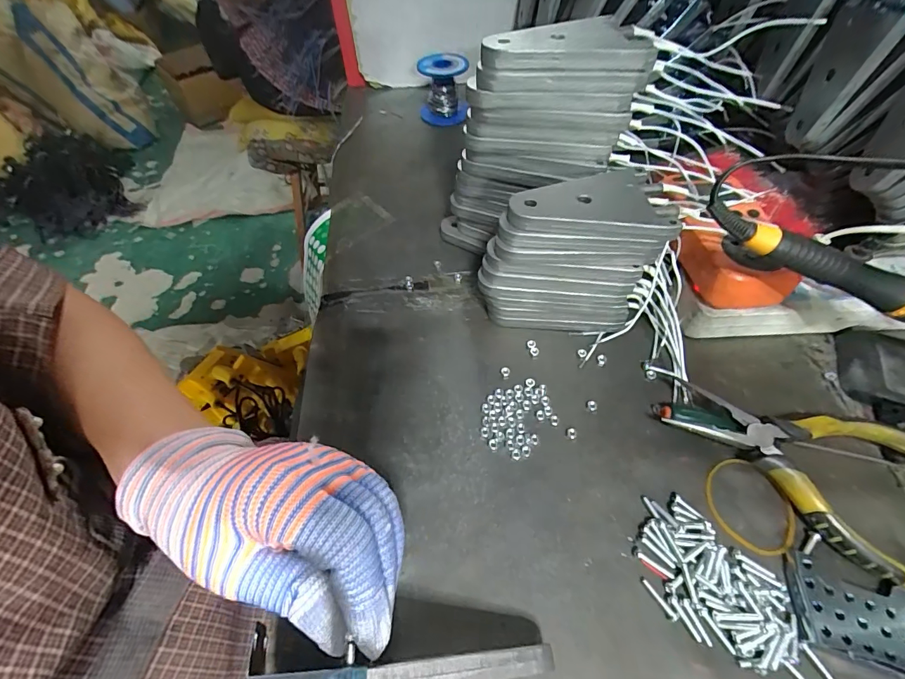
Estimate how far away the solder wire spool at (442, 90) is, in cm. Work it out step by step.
Edge pixels: (442, 53), (442, 126)
True size ~ 9.4 cm
Apparent size = 126 - 53 = 73 px
Focal length ~ 410 px
Depth = focal length * true size / apparent size = 410 * 9.4 / 73 = 52.8 cm
